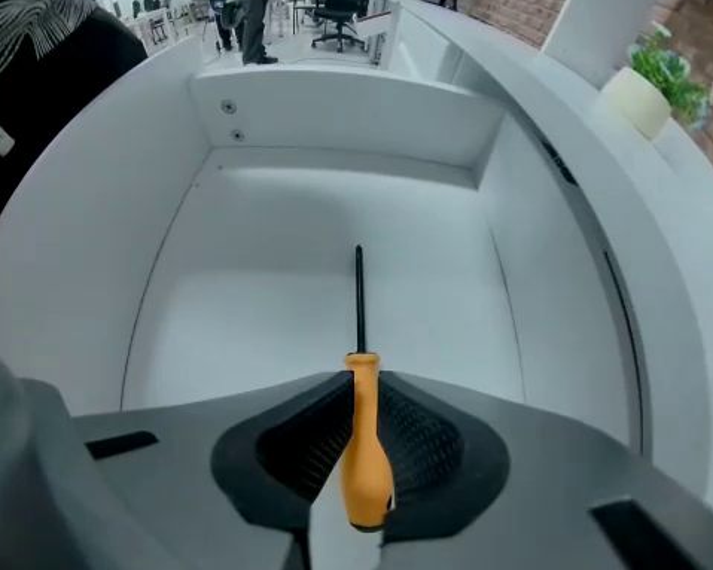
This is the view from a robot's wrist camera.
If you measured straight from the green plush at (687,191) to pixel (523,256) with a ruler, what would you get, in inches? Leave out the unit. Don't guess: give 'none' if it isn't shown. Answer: none
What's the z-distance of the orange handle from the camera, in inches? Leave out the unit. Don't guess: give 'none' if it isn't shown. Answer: 4.5
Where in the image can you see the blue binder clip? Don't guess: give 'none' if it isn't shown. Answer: none
